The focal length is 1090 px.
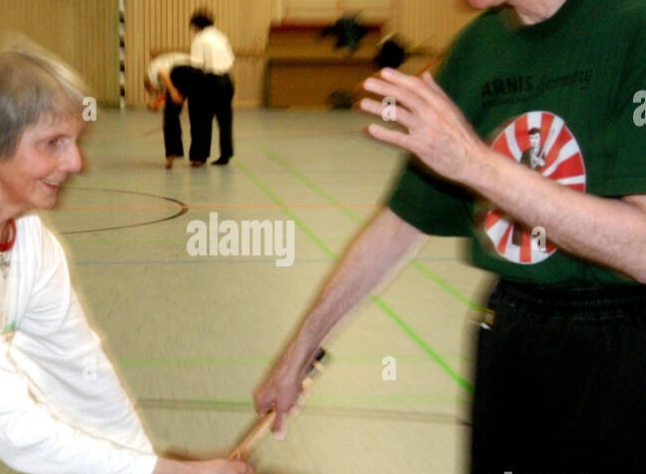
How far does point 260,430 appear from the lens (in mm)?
2521

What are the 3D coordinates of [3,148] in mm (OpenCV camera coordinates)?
(-585, -163, 1973)

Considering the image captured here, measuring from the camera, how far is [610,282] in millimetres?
1912

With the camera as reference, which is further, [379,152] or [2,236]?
[379,152]

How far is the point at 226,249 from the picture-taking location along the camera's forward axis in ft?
27.9

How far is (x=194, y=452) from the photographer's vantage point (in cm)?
434

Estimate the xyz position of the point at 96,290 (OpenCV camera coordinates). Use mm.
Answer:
(-1501, 356, 7136)

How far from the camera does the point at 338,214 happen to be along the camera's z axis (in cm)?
1065

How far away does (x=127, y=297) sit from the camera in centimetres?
699

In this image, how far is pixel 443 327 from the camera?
21.1ft

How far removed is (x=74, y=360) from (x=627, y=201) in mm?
1165

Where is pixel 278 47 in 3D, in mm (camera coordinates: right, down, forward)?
(-1051, -4367, 25405)

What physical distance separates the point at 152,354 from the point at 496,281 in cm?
381

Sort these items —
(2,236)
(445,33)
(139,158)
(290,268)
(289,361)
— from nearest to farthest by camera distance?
(2,236), (289,361), (290,268), (139,158), (445,33)

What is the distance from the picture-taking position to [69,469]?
1920mm

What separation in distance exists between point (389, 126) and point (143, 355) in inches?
157

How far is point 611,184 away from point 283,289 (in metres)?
5.60

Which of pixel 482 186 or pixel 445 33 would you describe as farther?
pixel 445 33

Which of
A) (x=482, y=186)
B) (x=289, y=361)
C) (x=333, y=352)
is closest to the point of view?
(x=482, y=186)

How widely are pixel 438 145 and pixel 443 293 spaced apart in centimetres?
569

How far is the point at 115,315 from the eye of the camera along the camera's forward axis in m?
6.52

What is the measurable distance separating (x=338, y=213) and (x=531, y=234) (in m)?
8.75
